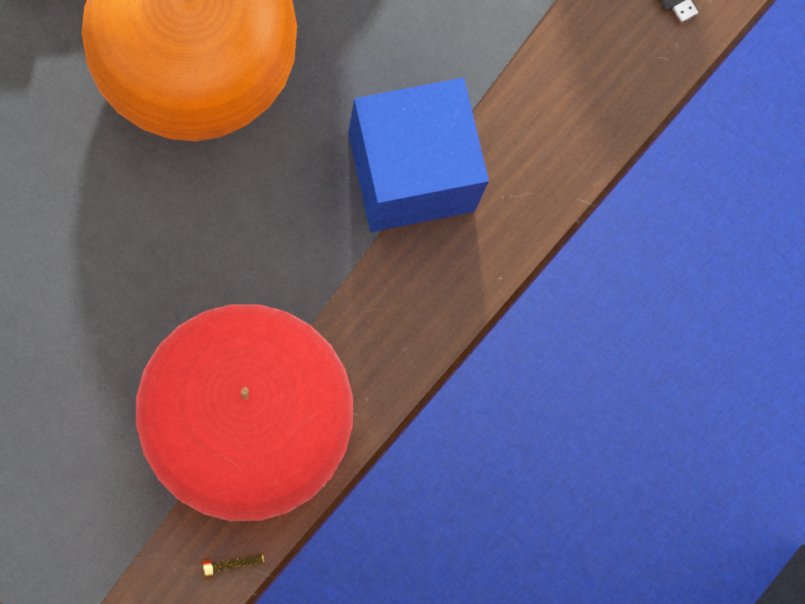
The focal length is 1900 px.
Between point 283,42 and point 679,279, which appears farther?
point 679,279

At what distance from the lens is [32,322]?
2.281 ft

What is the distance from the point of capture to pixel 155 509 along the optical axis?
685 millimetres

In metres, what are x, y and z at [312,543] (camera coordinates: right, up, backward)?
(-0.074, -0.198, -1.562)

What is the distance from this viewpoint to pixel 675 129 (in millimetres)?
1663

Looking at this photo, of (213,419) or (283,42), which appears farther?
(283,42)

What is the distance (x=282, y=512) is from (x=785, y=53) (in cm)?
114.2

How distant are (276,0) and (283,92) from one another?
0.060 metres

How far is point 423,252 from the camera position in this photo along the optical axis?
71.4 cm

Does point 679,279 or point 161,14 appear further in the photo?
point 679,279

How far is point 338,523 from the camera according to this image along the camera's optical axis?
1.567m

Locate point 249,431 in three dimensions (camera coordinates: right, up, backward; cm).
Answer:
(-5.0, -4.3, -62.5)

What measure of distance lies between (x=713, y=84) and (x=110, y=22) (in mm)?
1088

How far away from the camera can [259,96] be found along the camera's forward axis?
67.2 centimetres

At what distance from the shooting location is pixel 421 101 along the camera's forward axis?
68.0 centimetres

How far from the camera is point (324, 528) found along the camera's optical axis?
1.565 metres

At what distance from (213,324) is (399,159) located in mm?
92
